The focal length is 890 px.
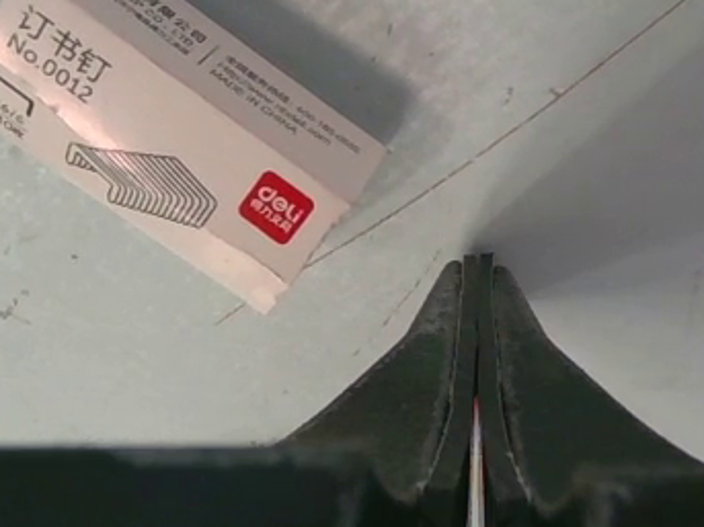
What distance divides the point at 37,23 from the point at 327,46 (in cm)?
3.9

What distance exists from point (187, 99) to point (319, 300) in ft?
0.183

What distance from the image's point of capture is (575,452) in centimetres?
7.3

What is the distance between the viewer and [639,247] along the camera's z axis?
13.7cm

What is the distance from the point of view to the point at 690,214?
13.0 cm

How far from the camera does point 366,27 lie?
0.128 m

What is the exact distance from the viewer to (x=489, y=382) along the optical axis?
9.2 cm

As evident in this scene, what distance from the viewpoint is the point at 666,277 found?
139 mm

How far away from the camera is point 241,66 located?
4.98 inches

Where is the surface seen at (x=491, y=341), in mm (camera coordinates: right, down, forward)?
(17, 9, 104)

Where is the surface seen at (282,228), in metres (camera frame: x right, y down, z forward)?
(-0.009, -0.005, 0.128)

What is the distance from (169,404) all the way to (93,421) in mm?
23

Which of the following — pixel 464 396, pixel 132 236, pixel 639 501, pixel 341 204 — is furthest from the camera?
pixel 132 236

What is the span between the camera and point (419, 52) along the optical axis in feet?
0.419

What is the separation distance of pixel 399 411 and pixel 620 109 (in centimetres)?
6.2

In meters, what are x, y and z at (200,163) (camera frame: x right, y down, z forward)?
(-0.020, -0.014, 0.126)

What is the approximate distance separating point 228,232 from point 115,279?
0.057 m

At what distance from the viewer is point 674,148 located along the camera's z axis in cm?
12.4

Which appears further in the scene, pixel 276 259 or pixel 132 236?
pixel 132 236

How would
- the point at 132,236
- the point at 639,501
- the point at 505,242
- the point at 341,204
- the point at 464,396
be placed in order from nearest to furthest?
the point at 639,501
the point at 464,396
the point at 341,204
the point at 505,242
the point at 132,236

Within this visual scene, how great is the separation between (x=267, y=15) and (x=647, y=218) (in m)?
0.066

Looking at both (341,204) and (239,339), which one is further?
(239,339)
